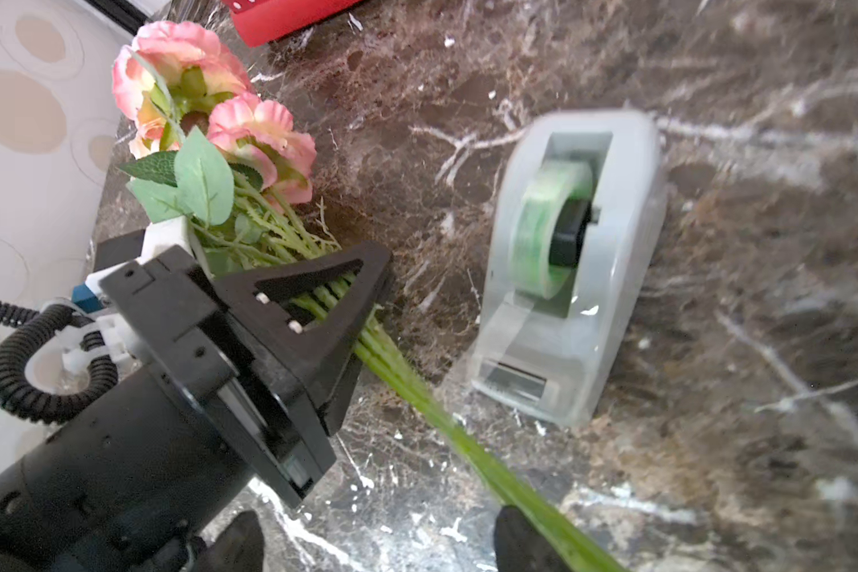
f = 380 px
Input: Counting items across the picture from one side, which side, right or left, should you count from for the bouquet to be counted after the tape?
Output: right
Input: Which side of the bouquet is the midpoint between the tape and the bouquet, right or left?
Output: right
